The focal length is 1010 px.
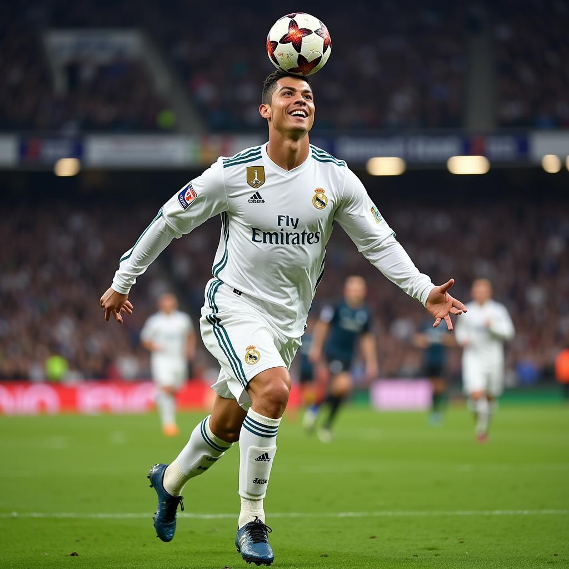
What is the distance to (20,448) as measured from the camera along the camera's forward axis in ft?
47.5

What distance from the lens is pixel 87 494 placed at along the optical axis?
9156 mm

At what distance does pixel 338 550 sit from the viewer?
6.04 metres

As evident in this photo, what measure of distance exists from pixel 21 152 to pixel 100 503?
79.9ft

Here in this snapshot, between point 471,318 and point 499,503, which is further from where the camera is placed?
point 471,318

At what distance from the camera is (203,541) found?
254 inches

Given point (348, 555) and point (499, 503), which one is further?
point (499, 503)

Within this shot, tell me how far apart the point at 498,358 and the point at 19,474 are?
843cm

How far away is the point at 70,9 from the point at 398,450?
26.2 meters

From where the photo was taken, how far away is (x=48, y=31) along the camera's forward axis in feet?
113

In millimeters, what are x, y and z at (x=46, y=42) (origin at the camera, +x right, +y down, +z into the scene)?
(-8113, -8246, 34344)

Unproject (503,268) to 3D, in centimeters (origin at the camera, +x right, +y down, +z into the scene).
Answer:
(719, -54, 3312)

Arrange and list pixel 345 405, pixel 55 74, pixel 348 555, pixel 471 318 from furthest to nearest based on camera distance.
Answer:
pixel 55 74, pixel 345 405, pixel 471 318, pixel 348 555

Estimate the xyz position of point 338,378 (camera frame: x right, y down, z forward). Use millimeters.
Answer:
(877, 1524, 16312)

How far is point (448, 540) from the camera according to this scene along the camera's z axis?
6.39 metres

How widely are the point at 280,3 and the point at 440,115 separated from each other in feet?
25.0

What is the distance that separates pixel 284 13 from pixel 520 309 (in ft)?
43.6

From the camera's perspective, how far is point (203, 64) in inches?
1352

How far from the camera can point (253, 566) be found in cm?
539

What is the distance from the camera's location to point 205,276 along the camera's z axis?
1331 inches

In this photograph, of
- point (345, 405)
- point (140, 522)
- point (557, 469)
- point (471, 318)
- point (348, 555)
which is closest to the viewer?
point (348, 555)

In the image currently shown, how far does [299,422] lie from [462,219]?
15.2 m

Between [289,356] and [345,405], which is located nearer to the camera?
[289,356]
